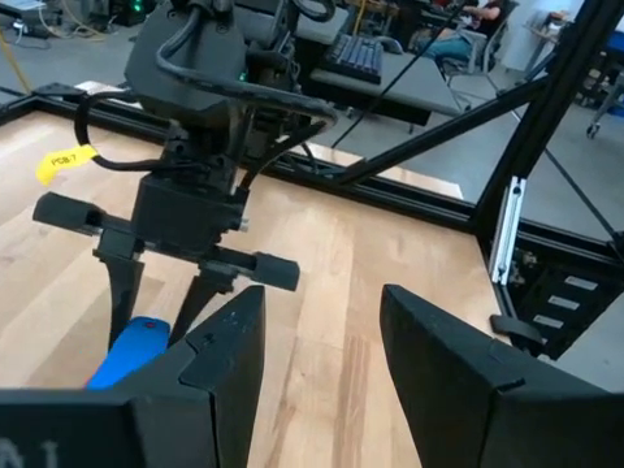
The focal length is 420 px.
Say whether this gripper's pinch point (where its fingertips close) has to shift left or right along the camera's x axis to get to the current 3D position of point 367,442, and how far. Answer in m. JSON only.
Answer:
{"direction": "right", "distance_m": 0.041}

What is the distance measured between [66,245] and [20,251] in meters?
0.043

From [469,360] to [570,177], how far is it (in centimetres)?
410.0

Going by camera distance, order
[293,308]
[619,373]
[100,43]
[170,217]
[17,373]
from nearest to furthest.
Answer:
[170,217] < [17,373] < [293,308] < [619,373] < [100,43]

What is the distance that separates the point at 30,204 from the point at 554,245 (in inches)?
28.55

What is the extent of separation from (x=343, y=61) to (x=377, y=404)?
86.1 centimetres

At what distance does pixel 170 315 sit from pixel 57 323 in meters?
0.096

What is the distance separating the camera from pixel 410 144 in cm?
60.9

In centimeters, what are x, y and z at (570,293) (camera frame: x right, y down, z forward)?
(40.0, 9.2, 67.9)

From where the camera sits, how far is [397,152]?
2.028 ft

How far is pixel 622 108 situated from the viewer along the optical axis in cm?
528.8

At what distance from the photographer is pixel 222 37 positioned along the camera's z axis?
8.89 inches

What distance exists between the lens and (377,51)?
1256mm

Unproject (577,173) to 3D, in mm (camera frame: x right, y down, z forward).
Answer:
(2407, -549, 3979)

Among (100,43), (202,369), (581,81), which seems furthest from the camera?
(100,43)

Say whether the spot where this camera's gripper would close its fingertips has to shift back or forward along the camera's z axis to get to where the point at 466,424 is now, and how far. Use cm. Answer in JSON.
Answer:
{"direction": "back", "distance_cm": 4.3}

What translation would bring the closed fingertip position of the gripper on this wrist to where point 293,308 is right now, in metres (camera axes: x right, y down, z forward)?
(-0.023, 0.057, 0.327)

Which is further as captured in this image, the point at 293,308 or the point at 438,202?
the point at 438,202

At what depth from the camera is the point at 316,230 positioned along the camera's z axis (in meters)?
0.568

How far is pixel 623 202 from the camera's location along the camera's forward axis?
11.858ft

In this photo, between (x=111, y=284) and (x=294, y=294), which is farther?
(x=294, y=294)

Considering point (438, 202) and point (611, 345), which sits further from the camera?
point (611, 345)

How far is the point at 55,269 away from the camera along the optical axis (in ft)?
1.294

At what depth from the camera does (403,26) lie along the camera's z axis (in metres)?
3.365

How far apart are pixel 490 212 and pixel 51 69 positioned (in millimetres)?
3471

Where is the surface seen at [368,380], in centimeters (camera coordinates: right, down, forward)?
(5.1, 13.3, 38.6)

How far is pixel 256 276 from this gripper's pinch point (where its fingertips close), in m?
0.183
